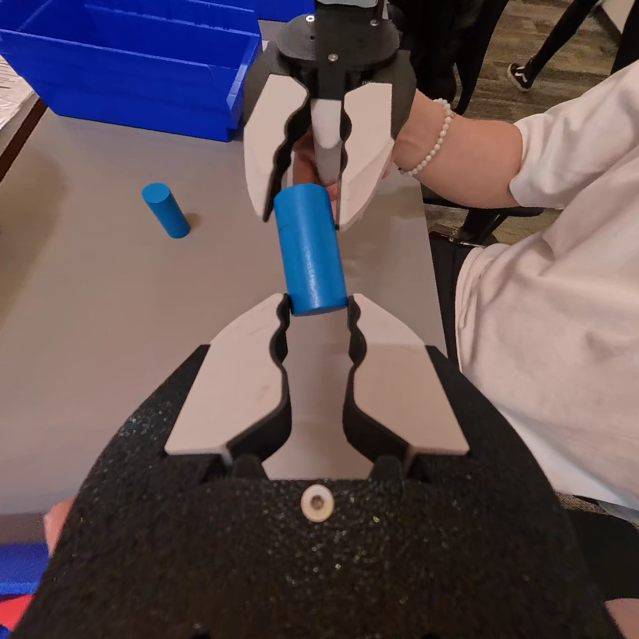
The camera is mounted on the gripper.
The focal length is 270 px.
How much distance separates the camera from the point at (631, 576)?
Depth: 275 mm.
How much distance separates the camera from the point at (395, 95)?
Depth: 149 mm.
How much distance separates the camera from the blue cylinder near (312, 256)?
Depth: 124 mm.
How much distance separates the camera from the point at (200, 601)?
Depth: 38 mm.
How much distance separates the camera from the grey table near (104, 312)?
Depth: 303 mm.
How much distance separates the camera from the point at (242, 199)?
Depth: 378 mm.
